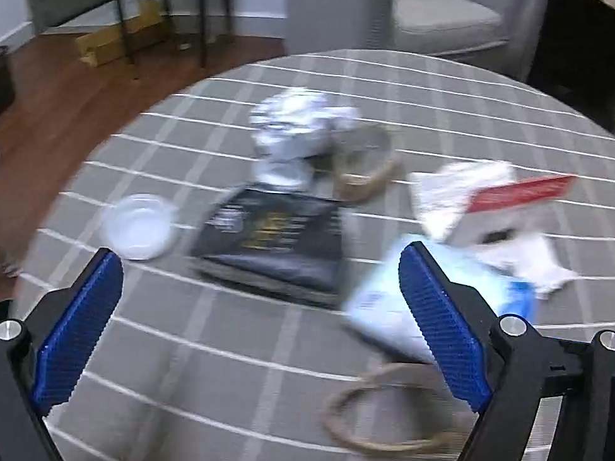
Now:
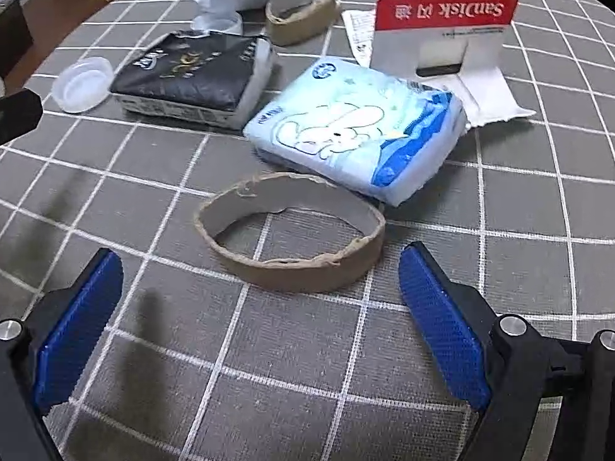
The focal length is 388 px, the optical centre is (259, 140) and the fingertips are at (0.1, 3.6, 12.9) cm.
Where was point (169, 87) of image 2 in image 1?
[263, 262]
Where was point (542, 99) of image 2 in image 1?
[575, 254]
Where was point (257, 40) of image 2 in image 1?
[338, 207]
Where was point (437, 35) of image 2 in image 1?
[504, 211]
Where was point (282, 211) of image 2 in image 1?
[388, 387]
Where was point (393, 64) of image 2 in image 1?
[463, 236]
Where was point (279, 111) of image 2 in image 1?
[380, 297]
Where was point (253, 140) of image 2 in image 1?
[353, 323]
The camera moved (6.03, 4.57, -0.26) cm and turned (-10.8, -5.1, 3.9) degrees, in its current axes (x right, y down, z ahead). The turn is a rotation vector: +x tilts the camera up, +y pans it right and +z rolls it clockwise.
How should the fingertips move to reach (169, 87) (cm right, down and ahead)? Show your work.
Same point in image 1: (263, 262)
Lens distortion: small
Without the rotation = (263, 262) rotated by (10.8, 5.1, -3.9) degrees = (302, 184)
Parallax in x = 302 - 169 = 133 px
Pixels from centre = 302 - 259 = 43 px
Depth = (focal length × move right - pixels from centre × move ahead) / parallax = (388 × 6.03 - 43 × (-0.26)) / 133 = (2339.64 - (-11.18)) / 133 = 2350.82 / 133 = 17.7 cm
Right of the camera = (x - centre x) × depth / focal length = (169 - 259) × 17.7 / 388 = -4.1 cm
Down from the camera = (y - centre y) × depth / focal length = (87 - 140) × 17.7 / 388 = -2.4 cm
From the fingertips = (right, down, depth) - fingertips = (-4.1, -2.4, 17.7) - (0.1, 3.6, 12.9) = (-4.2, -6.0, 4.8) cm
Would the fingertips close on that exact spot? no
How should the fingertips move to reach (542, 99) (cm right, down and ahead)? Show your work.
Same point in image 1: (575, 254)
Lens distortion: too large to triangulate
Depth ≈ 16.4 cm
Right of the camera ≈ 15.0 cm
Down from the camera ≈ -2.2 cm
From the fingertips = (right, down, depth) - fingertips = (15.0, -2.2, 16.4) - (0.1, 3.6, 12.9) = (14.9, -5.8, 3.5) cm
Would the fingertips close on that exact spot? no
